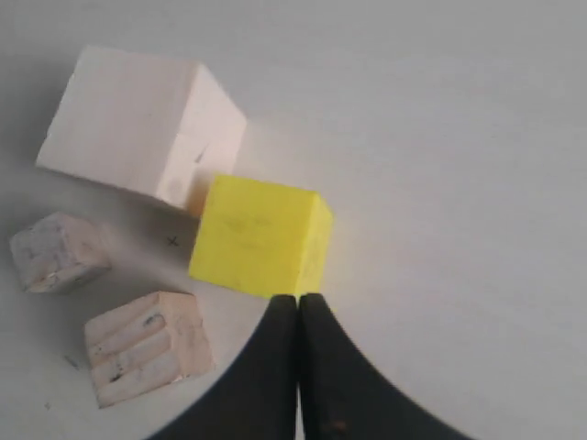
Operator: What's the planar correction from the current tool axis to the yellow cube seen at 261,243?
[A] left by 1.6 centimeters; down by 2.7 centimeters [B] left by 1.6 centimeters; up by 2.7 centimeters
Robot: A
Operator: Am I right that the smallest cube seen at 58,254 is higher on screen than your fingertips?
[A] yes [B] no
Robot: A
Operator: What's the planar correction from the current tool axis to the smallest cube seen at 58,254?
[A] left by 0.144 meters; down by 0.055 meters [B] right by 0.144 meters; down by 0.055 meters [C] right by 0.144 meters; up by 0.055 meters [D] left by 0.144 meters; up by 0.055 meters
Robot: A
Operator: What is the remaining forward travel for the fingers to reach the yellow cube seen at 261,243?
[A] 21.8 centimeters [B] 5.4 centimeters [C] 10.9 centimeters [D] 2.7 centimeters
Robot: C
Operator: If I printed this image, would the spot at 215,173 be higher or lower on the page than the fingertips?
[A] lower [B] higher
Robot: B
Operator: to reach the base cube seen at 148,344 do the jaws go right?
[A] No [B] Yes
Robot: A
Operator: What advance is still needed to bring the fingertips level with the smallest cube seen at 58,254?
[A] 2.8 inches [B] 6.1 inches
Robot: B
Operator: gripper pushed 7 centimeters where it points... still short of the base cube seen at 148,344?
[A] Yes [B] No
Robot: A
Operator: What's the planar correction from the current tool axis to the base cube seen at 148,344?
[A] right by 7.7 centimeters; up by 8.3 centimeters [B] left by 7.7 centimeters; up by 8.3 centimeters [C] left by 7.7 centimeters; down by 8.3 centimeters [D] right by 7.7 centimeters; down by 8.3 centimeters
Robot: C
